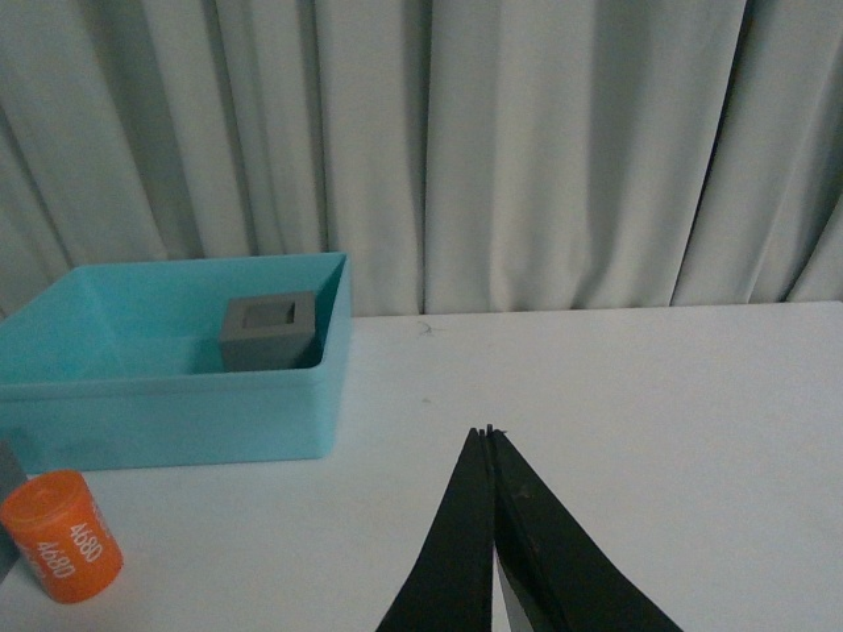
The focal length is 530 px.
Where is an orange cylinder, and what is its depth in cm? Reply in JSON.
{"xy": [59, 535], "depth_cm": 32.5}
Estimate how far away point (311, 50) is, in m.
0.519
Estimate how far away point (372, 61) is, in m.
0.517
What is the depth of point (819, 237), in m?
0.631
